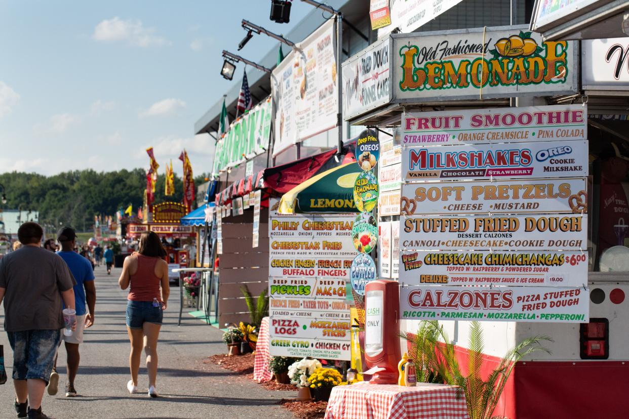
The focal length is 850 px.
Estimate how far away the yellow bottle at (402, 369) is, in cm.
630.5
